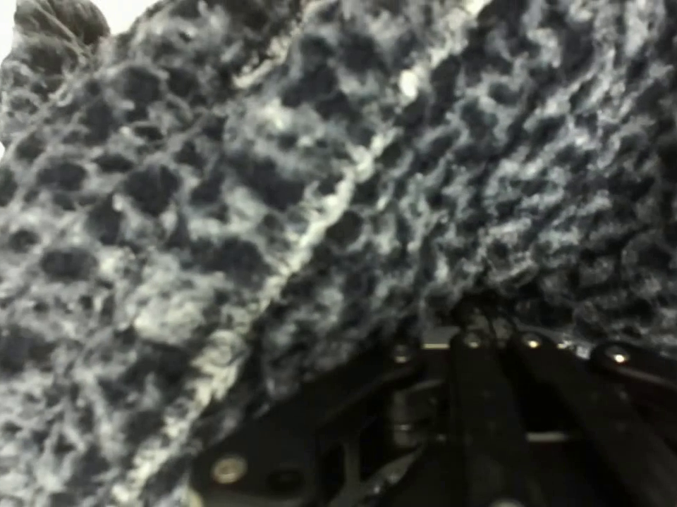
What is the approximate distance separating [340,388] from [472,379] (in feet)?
0.09

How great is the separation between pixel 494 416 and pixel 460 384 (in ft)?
0.04

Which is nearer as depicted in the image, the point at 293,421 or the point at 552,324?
the point at 293,421

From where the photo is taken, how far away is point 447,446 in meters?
0.09

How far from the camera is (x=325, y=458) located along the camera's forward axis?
9.7 cm

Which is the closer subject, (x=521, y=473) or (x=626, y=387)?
(x=521, y=473)

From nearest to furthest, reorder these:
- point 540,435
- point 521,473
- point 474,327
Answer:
point 521,473 < point 540,435 < point 474,327

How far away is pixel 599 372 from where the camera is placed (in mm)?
111

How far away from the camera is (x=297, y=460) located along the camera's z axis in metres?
0.09

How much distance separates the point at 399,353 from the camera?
11.9 centimetres

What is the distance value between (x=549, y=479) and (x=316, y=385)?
0.158 feet

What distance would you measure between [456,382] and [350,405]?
0.071 feet

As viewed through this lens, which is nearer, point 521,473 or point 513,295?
point 521,473

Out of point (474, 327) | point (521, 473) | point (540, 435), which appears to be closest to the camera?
point (521, 473)

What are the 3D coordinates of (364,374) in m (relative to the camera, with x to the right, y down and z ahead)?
(0.006, 0.026, 0.112)

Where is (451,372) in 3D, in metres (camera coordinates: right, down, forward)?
(0.025, 0.026, 0.110)

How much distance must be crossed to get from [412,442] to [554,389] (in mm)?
39

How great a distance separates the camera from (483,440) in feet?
0.28

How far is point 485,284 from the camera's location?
0.13 m

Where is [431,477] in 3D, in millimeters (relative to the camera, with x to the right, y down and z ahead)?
(16, 38, 86)

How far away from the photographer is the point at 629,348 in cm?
11.6

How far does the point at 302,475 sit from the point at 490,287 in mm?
71

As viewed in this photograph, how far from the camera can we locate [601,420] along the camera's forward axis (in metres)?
0.09
